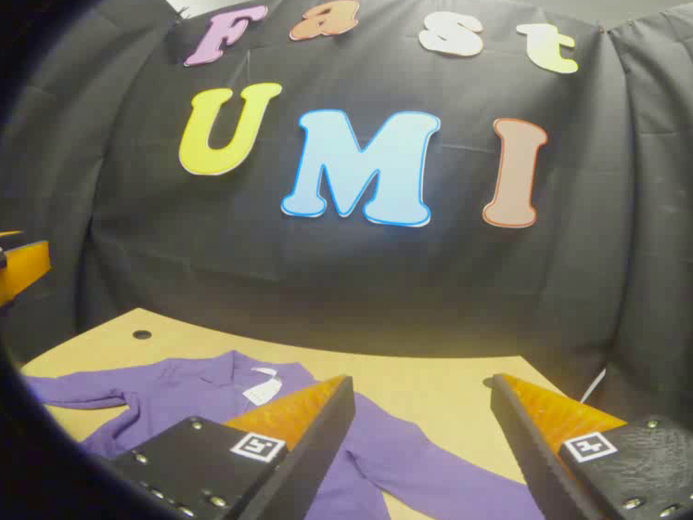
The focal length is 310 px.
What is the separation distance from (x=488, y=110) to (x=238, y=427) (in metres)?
0.632

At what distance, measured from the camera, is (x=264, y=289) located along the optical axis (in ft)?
1.977

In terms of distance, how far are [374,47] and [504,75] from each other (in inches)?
11.08

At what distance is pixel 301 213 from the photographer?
552mm

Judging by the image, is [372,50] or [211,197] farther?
[211,197]

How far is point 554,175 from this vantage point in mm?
475

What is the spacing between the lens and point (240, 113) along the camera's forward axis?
500 millimetres

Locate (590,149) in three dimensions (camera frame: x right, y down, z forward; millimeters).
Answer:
(499, -268, 427)

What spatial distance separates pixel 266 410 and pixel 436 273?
0.493 m

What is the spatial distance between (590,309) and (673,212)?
0.325m

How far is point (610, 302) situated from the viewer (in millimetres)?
478

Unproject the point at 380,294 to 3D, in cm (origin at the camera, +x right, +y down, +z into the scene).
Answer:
(6.5, 7.7, 57.0)

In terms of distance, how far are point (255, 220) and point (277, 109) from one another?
0.250 metres

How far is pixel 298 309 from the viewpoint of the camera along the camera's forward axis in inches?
23.62

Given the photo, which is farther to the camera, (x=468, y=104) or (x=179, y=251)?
(x=179, y=251)

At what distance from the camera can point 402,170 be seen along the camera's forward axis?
0.513 m

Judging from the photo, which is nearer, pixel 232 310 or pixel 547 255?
pixel 547 255

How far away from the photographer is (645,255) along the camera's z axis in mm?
362

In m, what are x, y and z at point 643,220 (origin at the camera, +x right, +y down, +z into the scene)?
(0.582, -0.083, 0.365)

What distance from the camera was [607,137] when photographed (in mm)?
400

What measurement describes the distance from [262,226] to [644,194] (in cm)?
79.1
